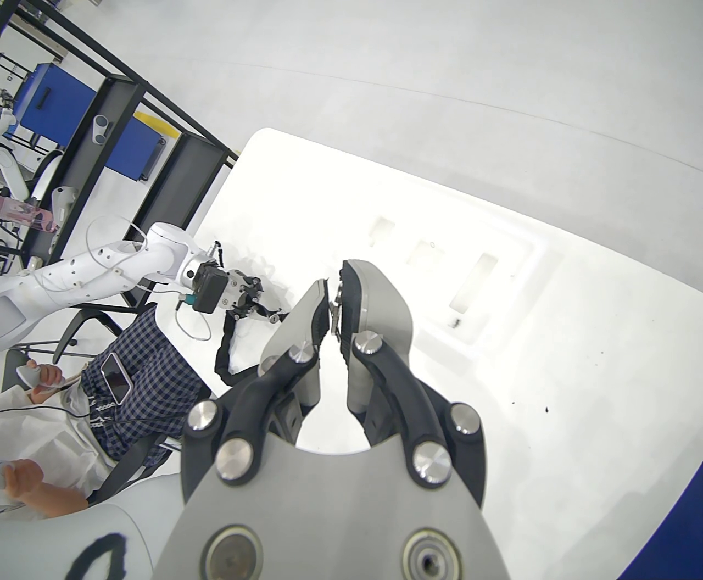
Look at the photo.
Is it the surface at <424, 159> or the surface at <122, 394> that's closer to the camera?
The surface at <122, 394>.

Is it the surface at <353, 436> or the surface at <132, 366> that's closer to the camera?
The surface at <353, 436>.

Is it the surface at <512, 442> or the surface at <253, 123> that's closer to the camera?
The surface at <512, 442>.

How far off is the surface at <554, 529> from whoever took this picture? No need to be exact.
0.31 meters.

